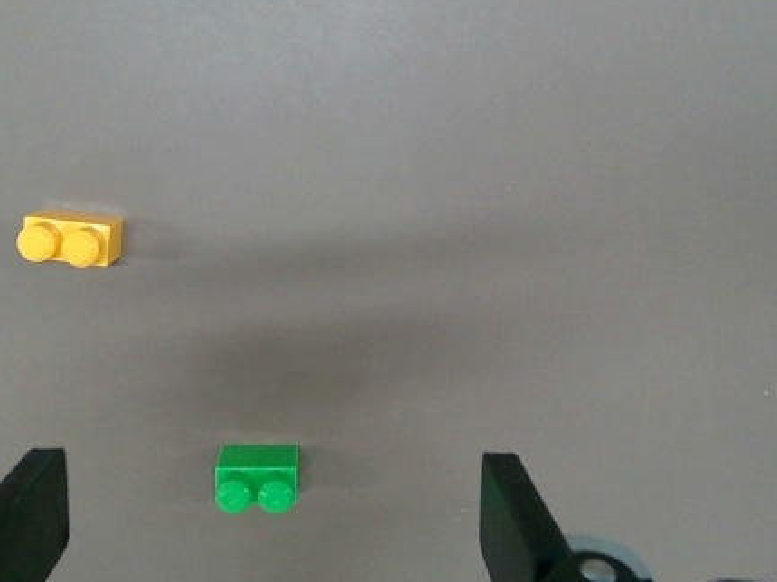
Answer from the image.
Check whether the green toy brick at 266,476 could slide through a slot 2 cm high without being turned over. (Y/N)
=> N
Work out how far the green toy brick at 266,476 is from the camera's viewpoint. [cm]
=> 53.1 cm
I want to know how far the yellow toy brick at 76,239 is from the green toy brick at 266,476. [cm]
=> 22.7 cm
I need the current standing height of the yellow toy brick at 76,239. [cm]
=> 5.1 cm
